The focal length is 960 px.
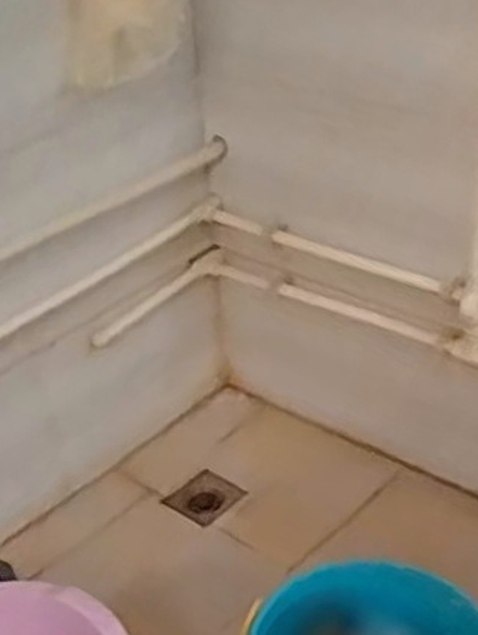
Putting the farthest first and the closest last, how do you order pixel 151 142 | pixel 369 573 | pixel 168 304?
pixel 168 304, pixel 151 142, pixel 369 573

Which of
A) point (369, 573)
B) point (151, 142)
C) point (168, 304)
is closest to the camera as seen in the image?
point (369, 573)

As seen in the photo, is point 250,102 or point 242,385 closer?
point 250,102

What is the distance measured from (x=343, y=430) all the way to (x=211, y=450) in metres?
0.233

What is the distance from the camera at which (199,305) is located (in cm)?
168.0

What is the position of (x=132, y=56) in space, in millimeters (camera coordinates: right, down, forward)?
(-141, -332, 1306)

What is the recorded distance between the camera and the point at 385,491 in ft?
5.201

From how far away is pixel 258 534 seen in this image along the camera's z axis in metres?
1.531

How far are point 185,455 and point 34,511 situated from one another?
0.288 meters

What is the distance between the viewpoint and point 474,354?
1.372 meters

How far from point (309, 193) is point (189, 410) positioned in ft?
1.391

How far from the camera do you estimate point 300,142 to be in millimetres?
1573

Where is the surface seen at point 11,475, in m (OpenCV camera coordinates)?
(-0.347, 0.240, 1.428)

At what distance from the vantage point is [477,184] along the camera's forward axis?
1266mm

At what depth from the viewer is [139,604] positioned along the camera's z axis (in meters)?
1.409

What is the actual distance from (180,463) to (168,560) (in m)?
0.197

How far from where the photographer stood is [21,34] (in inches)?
51.76

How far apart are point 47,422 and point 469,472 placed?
2.221ft

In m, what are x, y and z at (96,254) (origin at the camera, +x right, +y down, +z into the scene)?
(-0.214, -0.092, 1.458)

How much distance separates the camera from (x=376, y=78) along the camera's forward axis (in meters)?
1.432

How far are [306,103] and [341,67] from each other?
3.96 inches

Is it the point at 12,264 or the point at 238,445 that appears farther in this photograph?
the point at 238,445

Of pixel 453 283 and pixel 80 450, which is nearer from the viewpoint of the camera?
pixel 453 283
